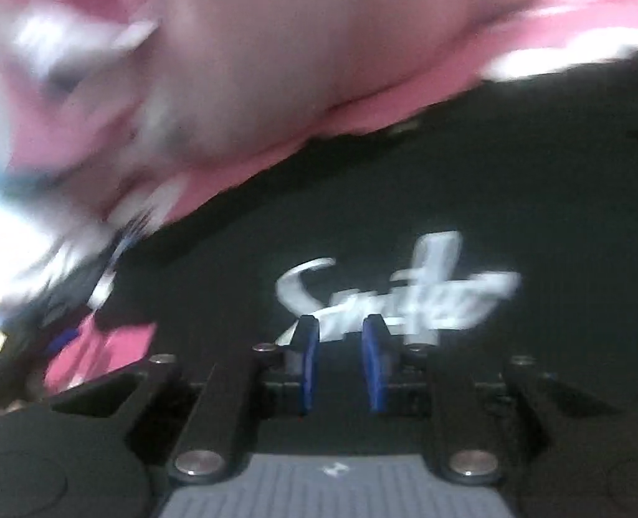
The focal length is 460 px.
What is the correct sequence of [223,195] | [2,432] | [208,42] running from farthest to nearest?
1. [223,195]
2. [208,42]
3. [2,432]

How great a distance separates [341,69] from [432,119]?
3.79 inches

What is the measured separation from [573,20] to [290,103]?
317 mm

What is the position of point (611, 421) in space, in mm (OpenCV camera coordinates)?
(47, 27, 61)

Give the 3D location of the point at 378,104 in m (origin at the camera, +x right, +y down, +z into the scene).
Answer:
(0.064, -0.166, 0.480)

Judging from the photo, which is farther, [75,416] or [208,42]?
[208,42]

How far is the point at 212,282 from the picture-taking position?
0.420m

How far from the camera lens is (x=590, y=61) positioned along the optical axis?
33.8 centimetres

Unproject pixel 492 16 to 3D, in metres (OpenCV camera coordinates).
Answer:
(0.190, -0.265, 0.435)

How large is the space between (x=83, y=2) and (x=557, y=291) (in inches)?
16.30

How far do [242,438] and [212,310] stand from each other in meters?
0.335

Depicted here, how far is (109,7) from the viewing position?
0.321 meters

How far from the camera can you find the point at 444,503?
5.2 cm

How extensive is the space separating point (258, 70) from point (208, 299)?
204 millimetres

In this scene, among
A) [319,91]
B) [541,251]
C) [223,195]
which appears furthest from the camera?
[223,195]

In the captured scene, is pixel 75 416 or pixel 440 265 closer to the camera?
pixel 75 416

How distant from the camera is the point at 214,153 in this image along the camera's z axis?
468 millimetres

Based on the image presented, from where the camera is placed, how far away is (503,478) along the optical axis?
0.182ft

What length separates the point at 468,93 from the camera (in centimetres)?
40.5

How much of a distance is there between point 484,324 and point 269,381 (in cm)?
18.8

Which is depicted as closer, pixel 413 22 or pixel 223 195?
pixel 413 22

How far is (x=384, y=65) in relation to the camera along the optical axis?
16.67 inches

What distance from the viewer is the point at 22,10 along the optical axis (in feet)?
0.933
